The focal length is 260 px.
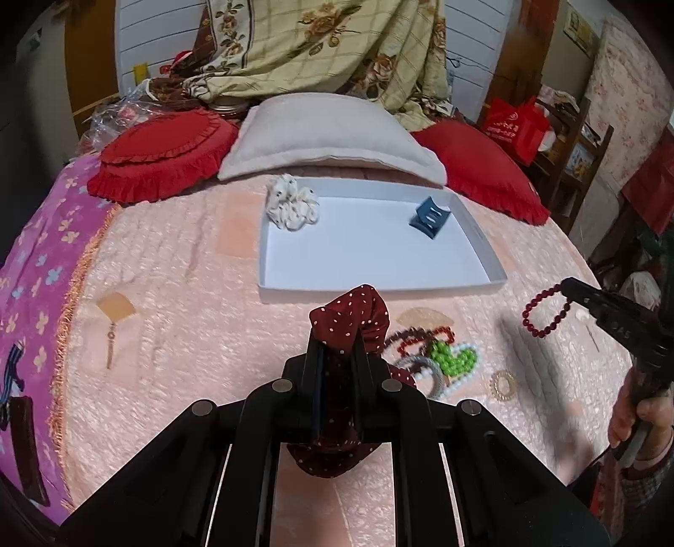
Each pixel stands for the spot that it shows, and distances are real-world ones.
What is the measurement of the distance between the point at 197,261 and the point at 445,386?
1.085 ft

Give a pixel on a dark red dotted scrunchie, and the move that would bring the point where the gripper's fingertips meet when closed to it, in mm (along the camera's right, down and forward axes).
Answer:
(351,314), offset (9, -17, -8)

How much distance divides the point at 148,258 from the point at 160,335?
4.93 inches

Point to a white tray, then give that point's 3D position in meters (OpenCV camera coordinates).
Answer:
(484, 248), at (0.244, -0.044, 0.367)

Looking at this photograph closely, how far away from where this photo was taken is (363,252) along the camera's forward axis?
34.4 cm

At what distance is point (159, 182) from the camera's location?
35.1 cm

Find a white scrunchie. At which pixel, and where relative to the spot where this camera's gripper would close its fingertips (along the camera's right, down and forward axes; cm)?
[291, 203], offset (-5.7, -13.5, 21.8)

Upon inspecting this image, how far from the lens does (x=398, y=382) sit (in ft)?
0.254

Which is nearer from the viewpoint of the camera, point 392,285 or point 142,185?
point 392,285

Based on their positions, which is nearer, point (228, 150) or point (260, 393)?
point (260, 393)

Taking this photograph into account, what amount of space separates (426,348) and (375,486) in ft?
0.505

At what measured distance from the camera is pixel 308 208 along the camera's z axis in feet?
1.157

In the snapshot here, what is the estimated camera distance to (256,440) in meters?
0.054

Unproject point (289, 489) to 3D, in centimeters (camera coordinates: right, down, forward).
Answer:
(-3.8, 18.5, 16.6)

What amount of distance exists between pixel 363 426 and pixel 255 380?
191 mm

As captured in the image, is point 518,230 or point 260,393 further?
point 518,230

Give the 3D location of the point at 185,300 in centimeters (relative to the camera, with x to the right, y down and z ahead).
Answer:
(-17.1, 2.8, 26.6)

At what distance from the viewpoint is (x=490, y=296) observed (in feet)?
1.085

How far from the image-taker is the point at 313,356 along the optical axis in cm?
9.5

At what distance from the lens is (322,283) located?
30.6cm
